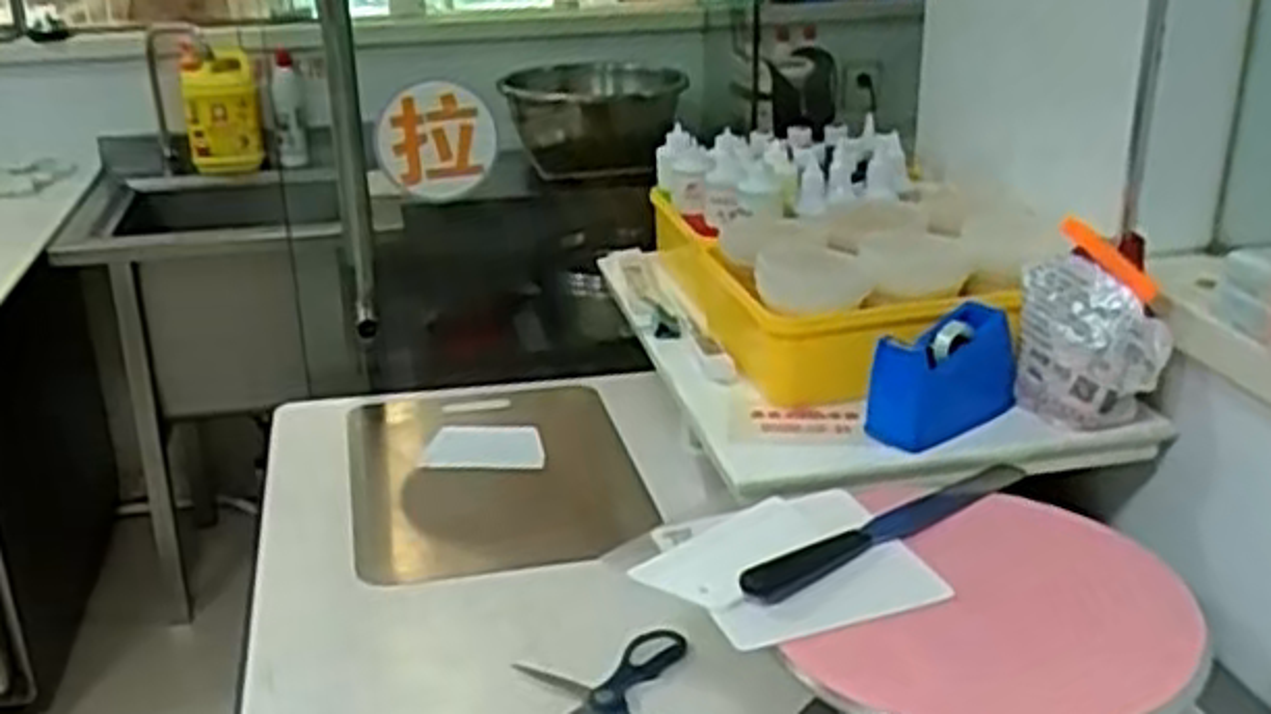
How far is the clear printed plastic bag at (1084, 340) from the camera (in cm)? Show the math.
Edges: (1075, 251), (1075, 429)
Physical span: about 14.7 cm
Span in pixels = 429 - 251 = 178 px
Focal length: about 1240 px
Distance from the camera = focal length * physical span / span in pixels = 1240 * 14.7 / 178 = 102.4 cm
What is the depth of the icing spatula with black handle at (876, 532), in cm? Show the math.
Edges: (744, 593), (1025, 475)
Physical span: about 23.4 cm
Span in pixels = sqrt((1025 - 744)^2 + (593 - 475)^2) = 305 px
Distance from the camera = focal length * physical span / span in pixels = 1240 * 23.4 / 305 = 95.1 cm
